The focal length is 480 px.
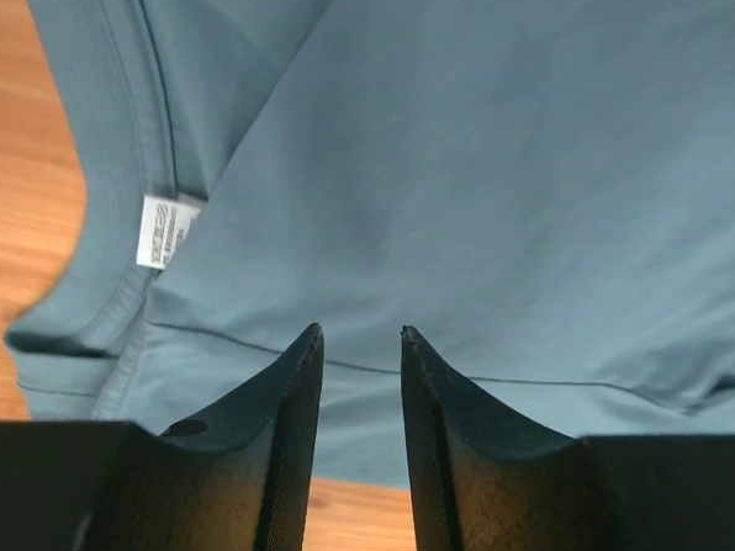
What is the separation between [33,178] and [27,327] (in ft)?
0.233

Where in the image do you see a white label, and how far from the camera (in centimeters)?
(165, 229), 16.4 centimeters

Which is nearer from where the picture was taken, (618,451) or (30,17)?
(618,451)

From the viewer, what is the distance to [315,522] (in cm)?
29.4

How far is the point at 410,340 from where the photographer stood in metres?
0.127

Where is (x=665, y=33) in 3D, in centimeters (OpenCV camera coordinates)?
(8.3, -6.8, 13.3)

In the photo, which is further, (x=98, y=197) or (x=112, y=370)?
(x=112, y=370)

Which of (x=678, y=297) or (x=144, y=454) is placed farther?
(x=678, y=297)

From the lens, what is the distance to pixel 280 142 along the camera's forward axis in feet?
0.485

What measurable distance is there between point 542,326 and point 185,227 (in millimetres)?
140

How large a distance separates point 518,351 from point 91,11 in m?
0.186

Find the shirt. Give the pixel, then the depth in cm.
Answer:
(481, 159), 15.3 cm

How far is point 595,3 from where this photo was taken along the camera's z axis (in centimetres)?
12.8

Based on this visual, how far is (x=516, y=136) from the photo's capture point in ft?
0.488

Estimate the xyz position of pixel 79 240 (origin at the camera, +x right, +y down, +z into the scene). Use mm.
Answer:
(-101, -12, 167)

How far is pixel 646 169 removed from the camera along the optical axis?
0.511 feet

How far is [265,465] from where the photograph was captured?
0.060 m

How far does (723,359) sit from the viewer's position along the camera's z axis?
0.214 meters

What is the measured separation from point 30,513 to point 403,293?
159mm
